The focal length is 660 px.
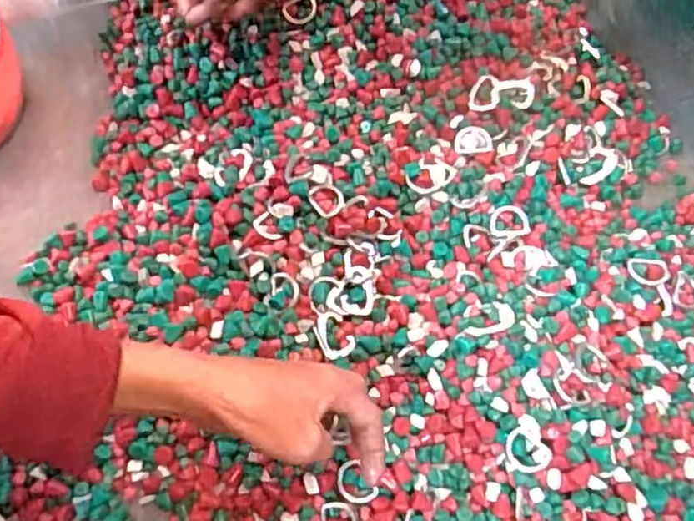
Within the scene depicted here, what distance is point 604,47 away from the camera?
672mm

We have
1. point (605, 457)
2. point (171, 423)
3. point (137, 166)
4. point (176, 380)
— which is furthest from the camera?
point (137, 166)

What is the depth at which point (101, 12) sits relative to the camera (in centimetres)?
70.3

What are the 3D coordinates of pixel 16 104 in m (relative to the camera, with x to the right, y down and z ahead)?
(-0.303, -0.143, 0.624)

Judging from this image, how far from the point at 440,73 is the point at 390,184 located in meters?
0.130

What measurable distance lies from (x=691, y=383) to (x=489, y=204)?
221mm

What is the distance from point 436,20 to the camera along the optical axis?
663 millimetres

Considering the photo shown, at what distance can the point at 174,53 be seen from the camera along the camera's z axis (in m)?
0.662

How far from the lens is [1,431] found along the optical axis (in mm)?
339

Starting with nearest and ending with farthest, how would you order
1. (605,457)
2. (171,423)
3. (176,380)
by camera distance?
1. (176,380)
2. (605,457)
3. (171,423)

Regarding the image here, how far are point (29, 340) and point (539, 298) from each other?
378 mm

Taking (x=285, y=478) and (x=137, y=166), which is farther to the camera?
(x=137, y=166)

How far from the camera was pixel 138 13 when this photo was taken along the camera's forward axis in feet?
2.299

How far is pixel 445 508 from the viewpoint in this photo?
49.9 centimetres

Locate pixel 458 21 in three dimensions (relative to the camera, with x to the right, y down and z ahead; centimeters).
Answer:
(11.3, -24.2, 66.8)

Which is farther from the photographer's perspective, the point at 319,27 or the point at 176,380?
the point at 319,27

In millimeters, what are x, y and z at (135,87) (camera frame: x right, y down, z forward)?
(-207, -170, 660)

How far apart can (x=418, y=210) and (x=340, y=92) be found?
151 mm

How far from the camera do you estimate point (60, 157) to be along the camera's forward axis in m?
0.629

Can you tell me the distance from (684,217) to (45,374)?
539mm

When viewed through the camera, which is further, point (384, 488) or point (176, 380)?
point (384, 488)

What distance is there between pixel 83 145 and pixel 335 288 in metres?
0.286

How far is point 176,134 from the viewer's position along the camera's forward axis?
2.100 feet
